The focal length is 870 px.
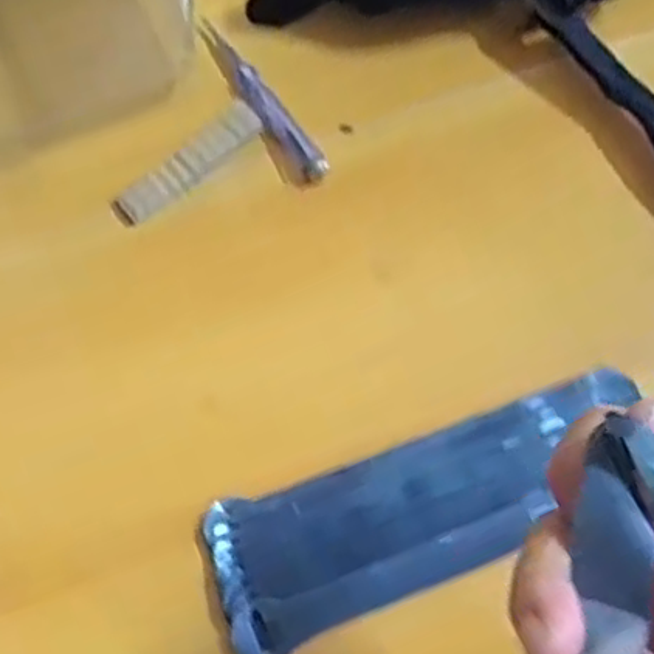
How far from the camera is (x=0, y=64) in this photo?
1.592 feet

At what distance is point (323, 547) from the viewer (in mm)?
369

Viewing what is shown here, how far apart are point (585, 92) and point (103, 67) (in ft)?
0.846

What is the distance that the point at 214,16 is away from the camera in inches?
19.69

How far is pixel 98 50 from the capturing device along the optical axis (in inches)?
19.28

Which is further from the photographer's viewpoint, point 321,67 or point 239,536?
point 321,67

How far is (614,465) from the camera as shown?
208 millimetres

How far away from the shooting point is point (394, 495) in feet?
1.234

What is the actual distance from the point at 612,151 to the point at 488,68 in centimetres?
8.3

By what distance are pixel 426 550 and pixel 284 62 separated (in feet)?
0.917

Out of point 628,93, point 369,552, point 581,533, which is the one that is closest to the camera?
point 581,533

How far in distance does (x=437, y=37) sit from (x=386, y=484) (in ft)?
0.823

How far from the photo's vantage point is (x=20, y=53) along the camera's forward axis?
48.8cm

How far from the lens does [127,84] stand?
0.488 meters

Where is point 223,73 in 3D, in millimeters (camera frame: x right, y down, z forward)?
(-56, -137, 482)

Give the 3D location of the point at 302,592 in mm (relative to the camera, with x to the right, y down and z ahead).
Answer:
(-10, 112, 362)

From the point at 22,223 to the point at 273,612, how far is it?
10.55 inches

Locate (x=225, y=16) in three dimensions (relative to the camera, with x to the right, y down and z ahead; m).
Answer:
(-0.057, -0.174, 0.500)

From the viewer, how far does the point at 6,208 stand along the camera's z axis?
19.22 inches

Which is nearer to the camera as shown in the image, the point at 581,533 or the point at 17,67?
the point at 581,533

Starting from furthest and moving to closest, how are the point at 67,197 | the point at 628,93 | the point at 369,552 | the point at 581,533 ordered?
the point at 67,197, the point at 628,93, the point at 369,552, the point at 581,533

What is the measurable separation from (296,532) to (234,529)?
0.089 feet

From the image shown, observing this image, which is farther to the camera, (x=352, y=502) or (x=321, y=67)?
(x=321, y=67)
